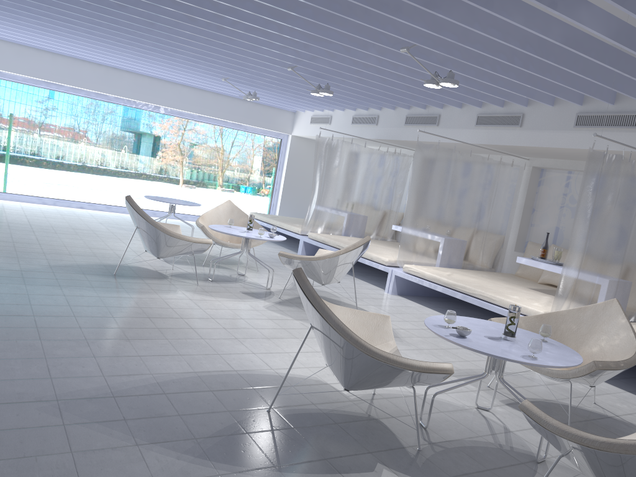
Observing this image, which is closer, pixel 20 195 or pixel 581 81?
pixel 581 81

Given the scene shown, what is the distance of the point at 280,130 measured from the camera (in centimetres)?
1105

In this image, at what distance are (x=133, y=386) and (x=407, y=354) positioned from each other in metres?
2.17

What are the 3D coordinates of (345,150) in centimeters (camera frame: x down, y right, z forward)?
(-137, 43, 860)

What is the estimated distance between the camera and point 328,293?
6.03 m

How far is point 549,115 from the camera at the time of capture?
6167mm

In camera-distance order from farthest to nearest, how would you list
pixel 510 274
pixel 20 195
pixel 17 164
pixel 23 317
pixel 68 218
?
pixel 17 164, pixel 20 195, pixel 68 218, pixel 510 274, pixel 23 317

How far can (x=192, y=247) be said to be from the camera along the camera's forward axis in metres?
5.17

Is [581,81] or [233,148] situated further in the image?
[233,148]

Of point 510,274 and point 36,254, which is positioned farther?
point 510,274

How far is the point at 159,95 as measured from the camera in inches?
383

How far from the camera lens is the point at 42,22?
6.48 metres

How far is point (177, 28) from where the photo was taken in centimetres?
560

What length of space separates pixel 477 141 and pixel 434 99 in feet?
2.52

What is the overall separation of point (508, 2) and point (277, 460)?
313cm

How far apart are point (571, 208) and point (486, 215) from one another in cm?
107

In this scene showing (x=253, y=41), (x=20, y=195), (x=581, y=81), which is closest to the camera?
(x=581, y=81)

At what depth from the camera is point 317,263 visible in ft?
16.8

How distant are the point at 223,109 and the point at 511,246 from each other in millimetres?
5814

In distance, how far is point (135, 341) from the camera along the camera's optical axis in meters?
3.48

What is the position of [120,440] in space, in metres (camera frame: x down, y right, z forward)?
(0.84, -0.82, 2.28)

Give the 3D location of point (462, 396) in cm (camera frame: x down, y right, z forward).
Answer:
(101, 93, 353)

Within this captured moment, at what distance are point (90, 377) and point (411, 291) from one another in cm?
457
